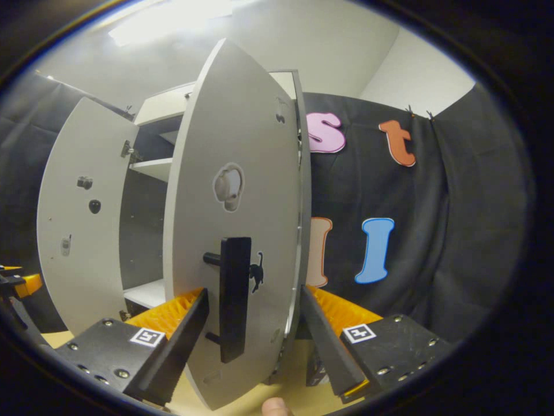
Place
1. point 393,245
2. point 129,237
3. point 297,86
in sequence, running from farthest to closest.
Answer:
point 393,245, point 129,237, point 297,86

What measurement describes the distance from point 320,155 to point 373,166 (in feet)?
0.727

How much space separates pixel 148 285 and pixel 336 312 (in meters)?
0.676

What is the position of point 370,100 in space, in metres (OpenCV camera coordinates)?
(0.825, -1.012, 1.162)

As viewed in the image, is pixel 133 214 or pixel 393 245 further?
pixel 393 245

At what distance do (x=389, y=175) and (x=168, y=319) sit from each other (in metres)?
0.797

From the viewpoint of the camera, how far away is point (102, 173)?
1.016 feet

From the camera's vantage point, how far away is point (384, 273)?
0.628 metres

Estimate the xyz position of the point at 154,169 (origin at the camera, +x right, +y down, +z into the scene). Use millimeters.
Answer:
(-362, -138, 456)

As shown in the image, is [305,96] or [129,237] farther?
[305,96]

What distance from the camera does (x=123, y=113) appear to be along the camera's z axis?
0.602 metres

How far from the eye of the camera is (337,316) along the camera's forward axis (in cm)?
9.4

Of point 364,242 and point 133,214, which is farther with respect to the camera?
point 364,242

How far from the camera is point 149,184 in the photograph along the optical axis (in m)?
0.523

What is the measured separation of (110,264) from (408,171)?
1.132 m

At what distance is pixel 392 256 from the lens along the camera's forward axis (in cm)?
62.6

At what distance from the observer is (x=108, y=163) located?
1.061 feet

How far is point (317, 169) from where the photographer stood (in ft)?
2.203

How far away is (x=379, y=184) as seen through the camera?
0.643 metres

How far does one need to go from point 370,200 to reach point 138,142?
2.750 feet

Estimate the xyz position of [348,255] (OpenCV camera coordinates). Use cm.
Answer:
(28.0, 20.0, 65.2)

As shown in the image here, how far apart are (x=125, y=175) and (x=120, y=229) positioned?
186 millimetres

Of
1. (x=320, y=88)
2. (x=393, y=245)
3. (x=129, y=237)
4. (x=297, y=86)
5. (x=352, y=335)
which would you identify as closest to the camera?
(x=352, y=335)
